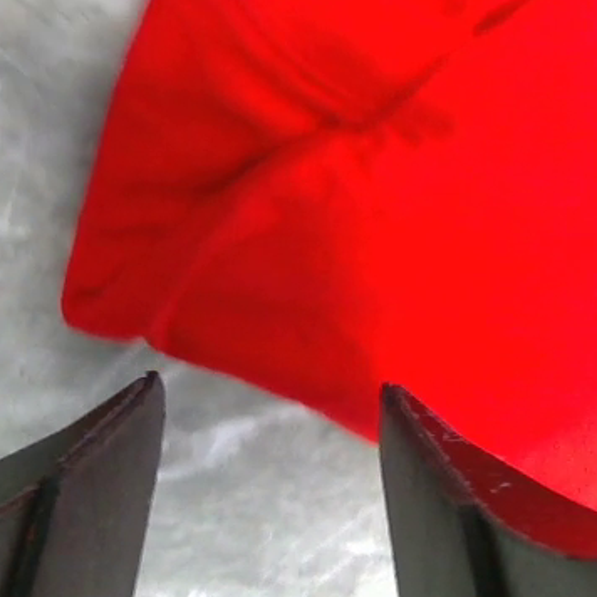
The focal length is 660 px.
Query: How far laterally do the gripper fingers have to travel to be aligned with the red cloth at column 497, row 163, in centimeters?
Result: 5.4 cm right.
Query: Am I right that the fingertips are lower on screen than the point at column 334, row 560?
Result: No.
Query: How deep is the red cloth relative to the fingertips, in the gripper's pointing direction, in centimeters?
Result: 4.9 cm.
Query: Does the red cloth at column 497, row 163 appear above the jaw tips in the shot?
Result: Yes.
